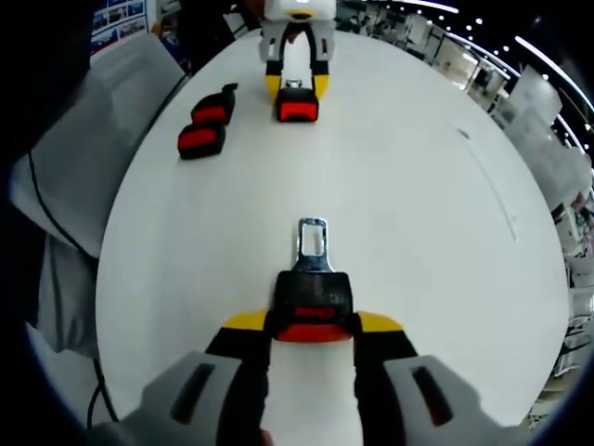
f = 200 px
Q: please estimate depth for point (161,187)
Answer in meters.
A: Roughly 0.167 meters from the viewpoint.
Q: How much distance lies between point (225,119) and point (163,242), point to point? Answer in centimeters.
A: 16.0 centimeters or so.
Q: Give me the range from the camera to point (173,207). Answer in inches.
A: It's roughly 6.2 inches from the lens.
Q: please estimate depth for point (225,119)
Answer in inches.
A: Looks like 7.9 inches.
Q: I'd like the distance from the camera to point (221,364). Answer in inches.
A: It's roughly 2.1 inches from the lens.
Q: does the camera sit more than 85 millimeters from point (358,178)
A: Yes.
